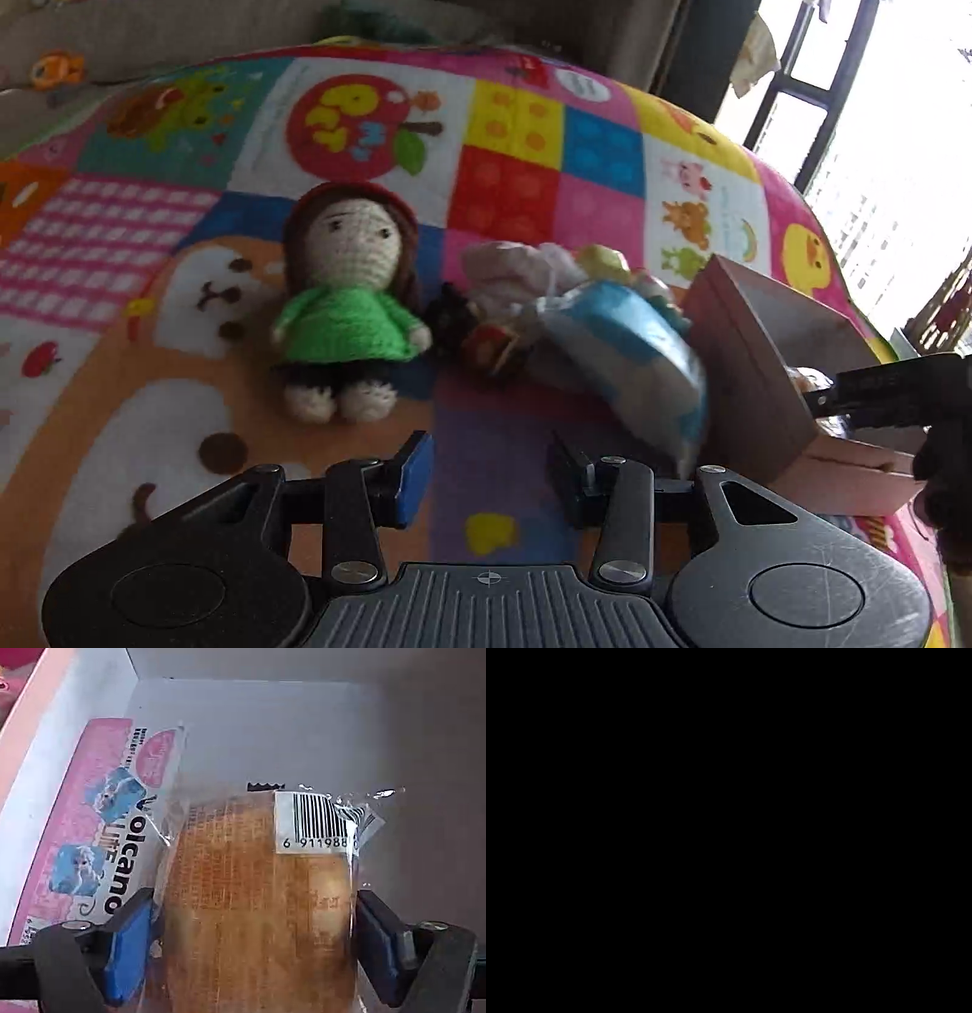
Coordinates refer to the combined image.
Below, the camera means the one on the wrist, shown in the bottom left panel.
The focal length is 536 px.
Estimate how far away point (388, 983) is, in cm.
9.7
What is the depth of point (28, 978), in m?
0.083
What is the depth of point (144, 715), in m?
0.241
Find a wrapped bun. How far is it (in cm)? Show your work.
Position in the image: (259, 906)
Edges: (163, 918), (353, 919)
Span in the image = √((353 − 163)² + (919 − 918)²) = 190 px
Actual span ≈ 4.6 cm
Distance = focal length × actual span / span in the image = 536 × 4.6 / 190 = 13.0 cm
